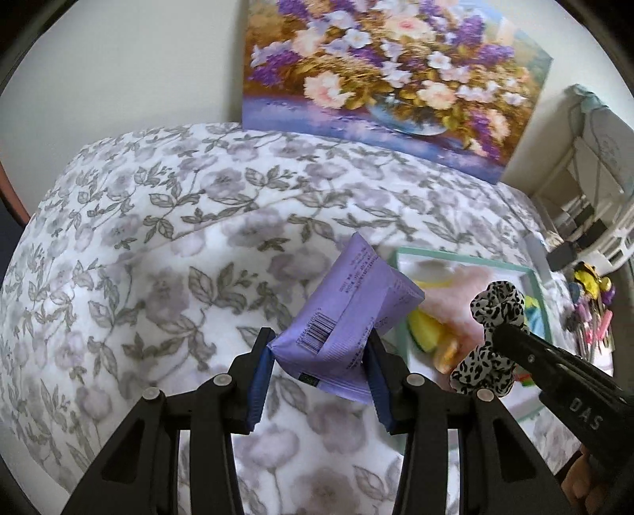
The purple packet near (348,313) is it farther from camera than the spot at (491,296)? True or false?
False.

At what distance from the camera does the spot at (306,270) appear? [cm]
Approximately 27.2 cm.

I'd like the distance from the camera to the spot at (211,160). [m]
Approximately 0.344 m.

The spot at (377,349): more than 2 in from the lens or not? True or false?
True.

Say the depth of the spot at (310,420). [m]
Approximately 0.197 m.

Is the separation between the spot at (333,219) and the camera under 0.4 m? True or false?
True.

